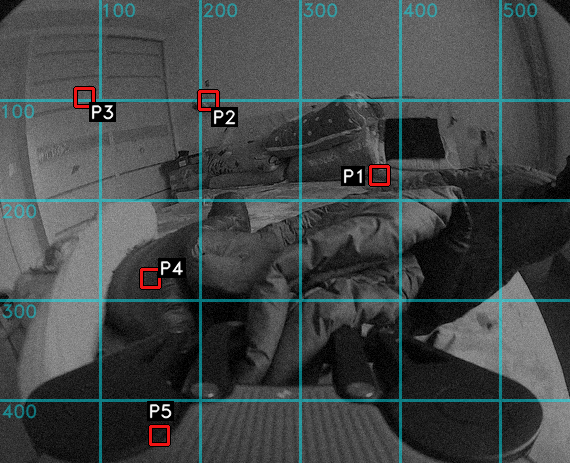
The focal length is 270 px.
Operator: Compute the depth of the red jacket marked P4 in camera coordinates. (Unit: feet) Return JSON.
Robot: {"answer_ft": 0.9}
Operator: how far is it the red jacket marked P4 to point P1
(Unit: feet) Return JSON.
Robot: {"answer_ft": 4.5}
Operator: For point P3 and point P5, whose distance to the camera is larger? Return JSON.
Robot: {"answer": "point P3"}
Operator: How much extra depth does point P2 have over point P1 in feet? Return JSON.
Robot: {"answer_ft": 2.6}
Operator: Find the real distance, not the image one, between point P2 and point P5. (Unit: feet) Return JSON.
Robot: {"answer_ft": 8.7}
